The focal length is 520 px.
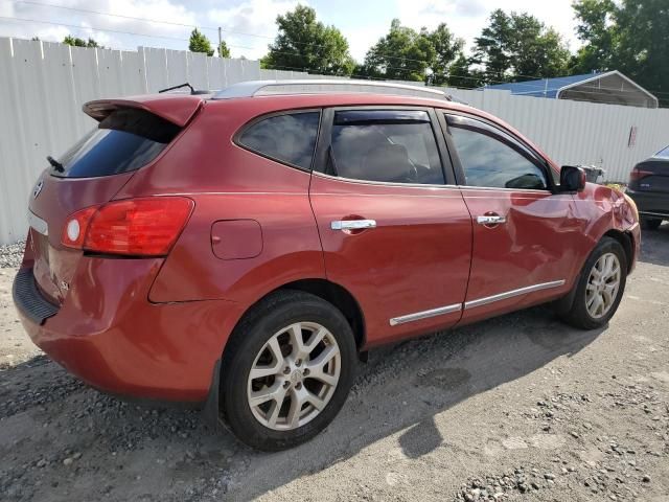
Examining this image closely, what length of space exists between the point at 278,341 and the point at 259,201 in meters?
0.69

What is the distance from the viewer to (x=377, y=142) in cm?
294

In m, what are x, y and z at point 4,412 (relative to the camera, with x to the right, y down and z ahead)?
(-1.85, 0.91, 2.90)

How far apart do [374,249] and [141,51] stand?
5.64 meters

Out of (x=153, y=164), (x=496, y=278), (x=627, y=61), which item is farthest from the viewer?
(x=627, y=61)

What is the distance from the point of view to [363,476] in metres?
2.46

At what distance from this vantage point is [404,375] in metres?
3.42

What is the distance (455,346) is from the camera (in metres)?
3.87

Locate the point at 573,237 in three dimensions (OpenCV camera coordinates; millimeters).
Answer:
(1763, -96, 3812)

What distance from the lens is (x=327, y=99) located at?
278cm

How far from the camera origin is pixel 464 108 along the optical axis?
3.39 m

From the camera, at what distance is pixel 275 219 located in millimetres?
2367

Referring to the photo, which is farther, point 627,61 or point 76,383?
point 627,61

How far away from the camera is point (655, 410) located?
3074mm

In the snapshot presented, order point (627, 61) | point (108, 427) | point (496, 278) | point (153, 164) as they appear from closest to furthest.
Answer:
point (153, 164), point (108, 427), point (496, 278), point (627, 61)

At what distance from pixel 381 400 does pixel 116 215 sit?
1.87m

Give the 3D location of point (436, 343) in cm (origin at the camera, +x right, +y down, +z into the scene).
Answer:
(77, 70, 391)

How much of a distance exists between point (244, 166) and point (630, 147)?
16.8 m

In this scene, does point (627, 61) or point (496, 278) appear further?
point (627, 61)

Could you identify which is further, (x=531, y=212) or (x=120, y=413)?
(x=531, y=212)

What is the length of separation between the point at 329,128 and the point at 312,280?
2.69 ft

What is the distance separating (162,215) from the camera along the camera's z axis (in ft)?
6.95

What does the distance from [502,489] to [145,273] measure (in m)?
1.87
